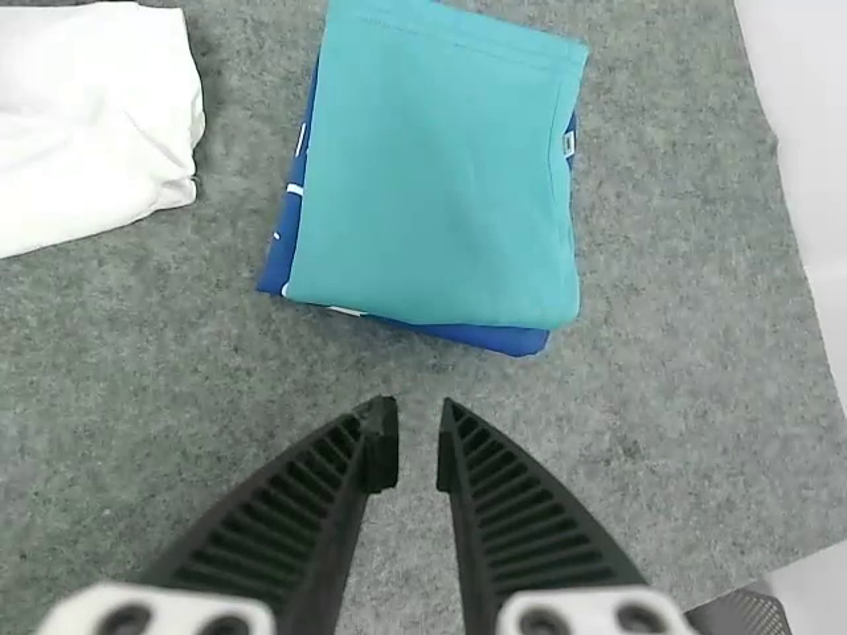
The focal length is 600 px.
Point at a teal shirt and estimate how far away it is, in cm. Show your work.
Position in the image: (437, 172)
Edges: (299, 134), (571, 202)
Apparent size = sqrt((571 - 299)^2 + (202 - 134)^2) = 280 px
Physical size ≈ 14.3 cm
Distance = focal length * physical size / apparent size = 600 * 14.3 / 280 = 30.6 cm
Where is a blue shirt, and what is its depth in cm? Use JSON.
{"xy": [503, 338], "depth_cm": 31.2}
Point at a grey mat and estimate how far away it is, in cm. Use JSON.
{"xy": [159, 344], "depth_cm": 27.6}
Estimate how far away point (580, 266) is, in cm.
37.4
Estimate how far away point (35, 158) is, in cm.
26.8
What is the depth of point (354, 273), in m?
0.280
